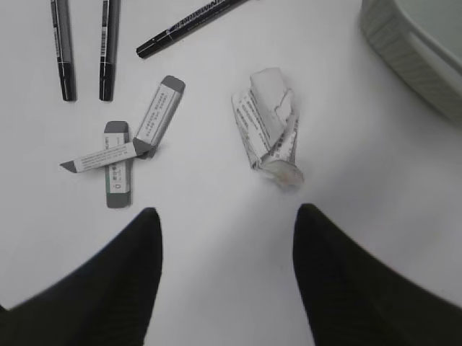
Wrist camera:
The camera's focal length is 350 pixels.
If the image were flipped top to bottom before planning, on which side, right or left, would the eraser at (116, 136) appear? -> left
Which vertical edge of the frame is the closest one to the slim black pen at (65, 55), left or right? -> left
